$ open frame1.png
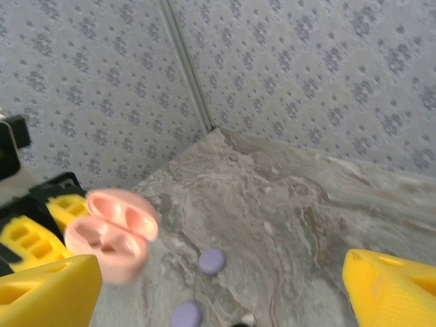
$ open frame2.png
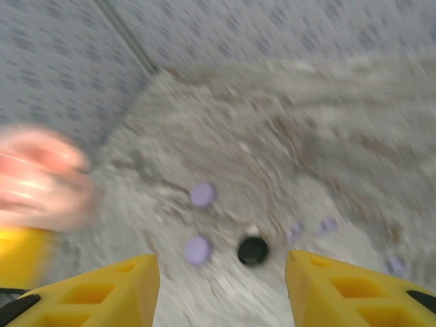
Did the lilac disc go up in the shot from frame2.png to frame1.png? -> no
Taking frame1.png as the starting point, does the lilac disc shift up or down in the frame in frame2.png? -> up
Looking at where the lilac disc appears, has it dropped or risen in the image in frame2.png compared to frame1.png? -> risen
